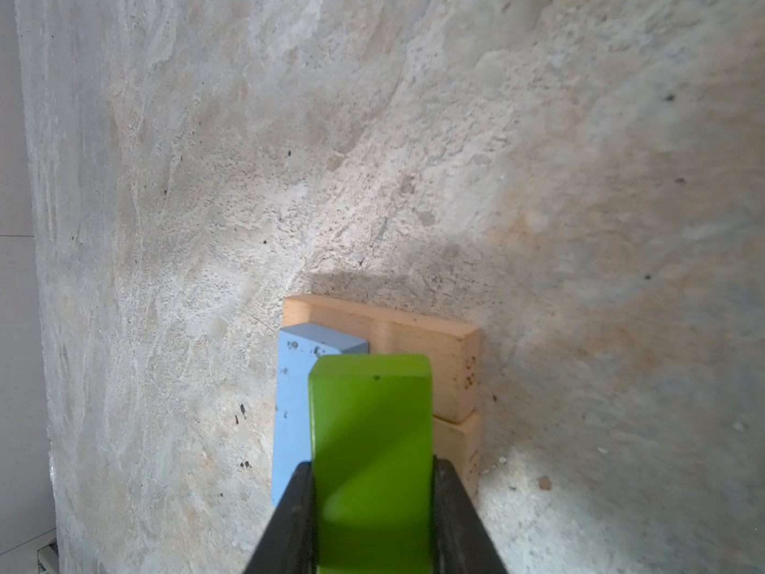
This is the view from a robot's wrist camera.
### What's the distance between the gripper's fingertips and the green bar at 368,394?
The gap is 26 mm.

